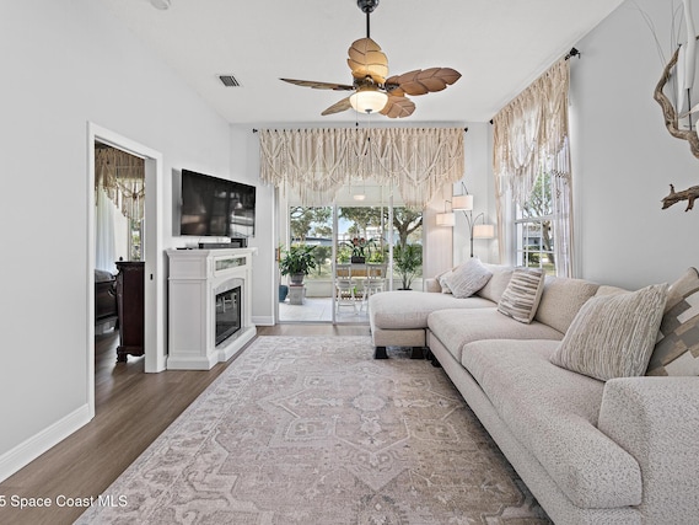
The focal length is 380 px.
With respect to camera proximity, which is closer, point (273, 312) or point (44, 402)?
point (44, 402)

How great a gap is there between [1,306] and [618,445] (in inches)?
104

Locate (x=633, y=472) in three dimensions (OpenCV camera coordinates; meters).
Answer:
(0.85, 0.63, 1.11)

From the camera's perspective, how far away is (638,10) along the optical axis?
2425 mm

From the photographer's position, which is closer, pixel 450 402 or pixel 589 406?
pixel 589 406

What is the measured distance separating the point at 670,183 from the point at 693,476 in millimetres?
1775

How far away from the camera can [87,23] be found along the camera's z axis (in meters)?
2.47

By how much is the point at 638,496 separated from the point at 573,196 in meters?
2.71

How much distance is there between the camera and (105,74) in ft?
8.64

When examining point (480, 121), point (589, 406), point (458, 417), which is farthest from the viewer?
point (480, 121)

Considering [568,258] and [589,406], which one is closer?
[589,406]

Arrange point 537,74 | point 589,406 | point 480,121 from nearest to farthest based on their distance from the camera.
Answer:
point 589,406 < point 537,74 < point 480,121

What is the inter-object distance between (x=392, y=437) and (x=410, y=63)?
313 centimetres

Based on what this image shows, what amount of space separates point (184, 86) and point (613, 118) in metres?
3.84

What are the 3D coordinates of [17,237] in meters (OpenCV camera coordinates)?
(-1.69, -0.12, 1.93)

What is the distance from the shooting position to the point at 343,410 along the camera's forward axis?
8.29 feet

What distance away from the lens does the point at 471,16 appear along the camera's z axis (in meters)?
2.74

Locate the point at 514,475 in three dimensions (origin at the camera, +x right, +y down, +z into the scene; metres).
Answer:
(0.80, 1.03, 1.81)

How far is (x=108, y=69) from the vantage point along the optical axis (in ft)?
8.78

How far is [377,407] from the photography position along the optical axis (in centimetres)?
256

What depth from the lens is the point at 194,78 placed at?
378cm

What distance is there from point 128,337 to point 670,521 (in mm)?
3961

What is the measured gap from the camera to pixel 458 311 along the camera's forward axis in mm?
3347
